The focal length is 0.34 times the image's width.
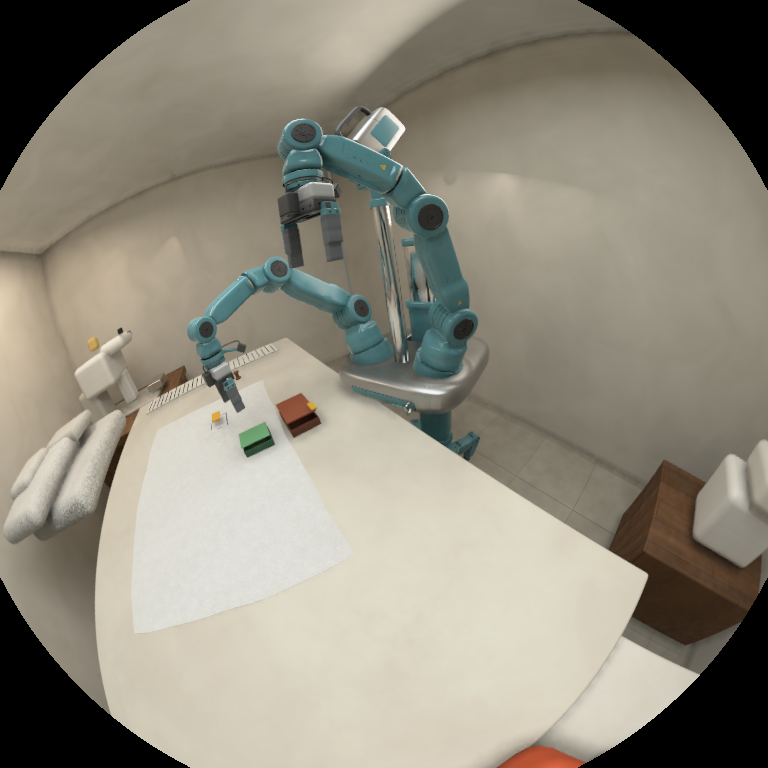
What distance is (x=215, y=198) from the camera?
1598 mm

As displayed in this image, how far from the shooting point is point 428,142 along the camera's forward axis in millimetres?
1172

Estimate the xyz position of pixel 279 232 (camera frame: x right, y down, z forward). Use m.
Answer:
(-1.034, -1.499, 2.118)

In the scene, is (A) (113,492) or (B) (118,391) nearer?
(A) (113,492)

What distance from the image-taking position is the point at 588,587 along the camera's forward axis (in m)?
0.249

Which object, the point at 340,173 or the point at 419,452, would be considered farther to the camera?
the point at 419,452

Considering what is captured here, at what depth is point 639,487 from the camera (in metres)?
0.917

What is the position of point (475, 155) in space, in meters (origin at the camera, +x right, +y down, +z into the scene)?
(0.529, -1.320, 1.017)

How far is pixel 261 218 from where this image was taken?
1.952m

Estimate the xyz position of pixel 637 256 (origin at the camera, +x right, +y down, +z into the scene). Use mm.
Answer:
(1124, -566, 648)

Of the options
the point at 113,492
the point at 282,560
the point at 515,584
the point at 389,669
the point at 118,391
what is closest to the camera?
the point at 389,669

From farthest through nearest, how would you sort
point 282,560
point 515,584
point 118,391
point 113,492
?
point 118,391 → point 113,492 → point 282,560 → point 515,584

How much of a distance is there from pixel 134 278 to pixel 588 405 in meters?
3.598

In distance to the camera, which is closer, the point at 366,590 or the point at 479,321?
the point at 366,590

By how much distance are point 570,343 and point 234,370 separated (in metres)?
1.892

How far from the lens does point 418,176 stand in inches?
55.18

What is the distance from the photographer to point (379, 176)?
13.79 inches

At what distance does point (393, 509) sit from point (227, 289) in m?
0.687

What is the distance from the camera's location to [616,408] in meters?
1.016

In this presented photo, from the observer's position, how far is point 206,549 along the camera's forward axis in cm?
41.9

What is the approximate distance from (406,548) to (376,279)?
2.363 meters

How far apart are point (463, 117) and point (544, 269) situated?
1.059 m

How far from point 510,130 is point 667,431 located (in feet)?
5.843
